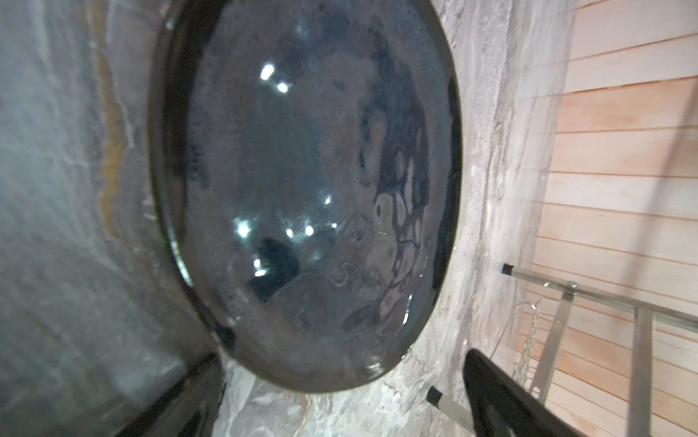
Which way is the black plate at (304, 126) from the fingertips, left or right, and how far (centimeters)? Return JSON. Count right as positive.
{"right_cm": -1.2}

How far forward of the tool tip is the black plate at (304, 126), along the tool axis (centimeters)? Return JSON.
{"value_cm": 2.9}

